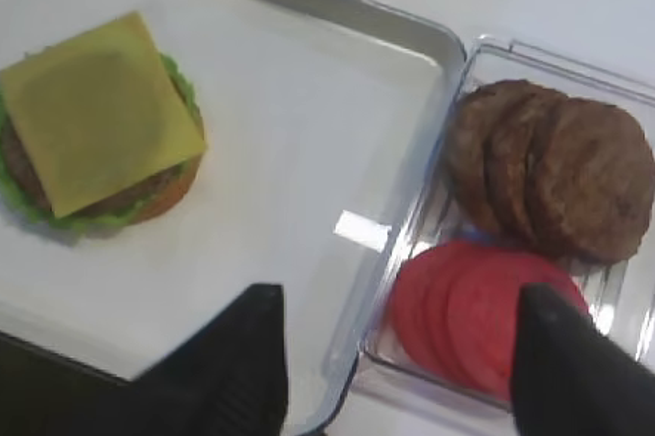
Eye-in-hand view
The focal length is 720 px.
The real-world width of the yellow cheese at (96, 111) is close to 7.9 centimetres.
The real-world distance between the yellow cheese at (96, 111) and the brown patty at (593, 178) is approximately 26.6 centimetres.
